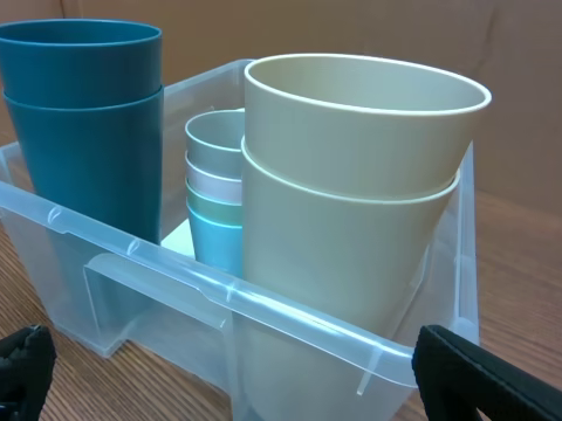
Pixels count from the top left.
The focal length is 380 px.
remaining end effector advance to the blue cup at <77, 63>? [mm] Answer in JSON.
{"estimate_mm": 116}
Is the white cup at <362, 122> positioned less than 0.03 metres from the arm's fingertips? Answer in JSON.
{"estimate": false}
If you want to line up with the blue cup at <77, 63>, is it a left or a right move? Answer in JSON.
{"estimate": "left"}
